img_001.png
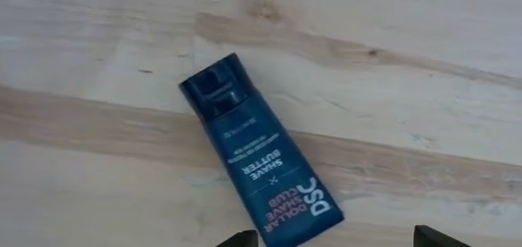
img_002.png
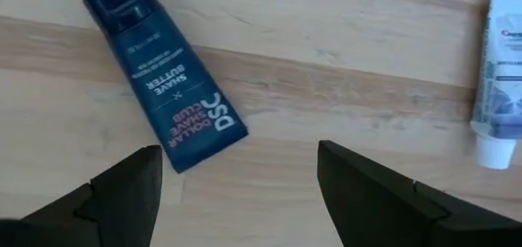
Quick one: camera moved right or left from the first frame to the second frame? right
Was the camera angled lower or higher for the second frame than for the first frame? lower
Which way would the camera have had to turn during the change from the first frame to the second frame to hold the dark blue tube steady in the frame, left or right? left
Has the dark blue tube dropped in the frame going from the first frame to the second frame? no
